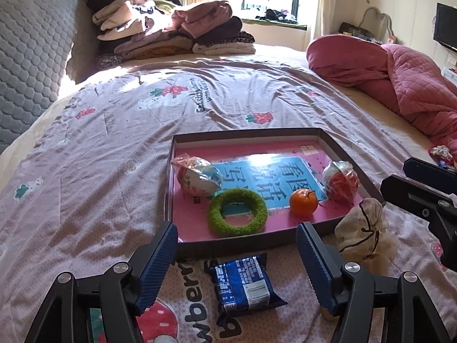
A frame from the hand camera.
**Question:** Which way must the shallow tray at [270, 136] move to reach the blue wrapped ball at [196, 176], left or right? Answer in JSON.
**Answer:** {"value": "left"}

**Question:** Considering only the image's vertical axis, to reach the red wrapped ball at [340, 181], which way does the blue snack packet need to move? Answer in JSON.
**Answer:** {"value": "up"}

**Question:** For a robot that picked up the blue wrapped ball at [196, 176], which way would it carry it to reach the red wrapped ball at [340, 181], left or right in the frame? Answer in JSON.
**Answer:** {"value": "right"}

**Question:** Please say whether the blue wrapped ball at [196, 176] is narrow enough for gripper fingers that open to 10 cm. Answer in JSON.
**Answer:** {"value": true}

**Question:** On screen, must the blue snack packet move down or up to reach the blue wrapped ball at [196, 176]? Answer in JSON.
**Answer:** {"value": "up"}

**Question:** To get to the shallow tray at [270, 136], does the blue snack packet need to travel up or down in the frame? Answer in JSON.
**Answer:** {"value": "up"}

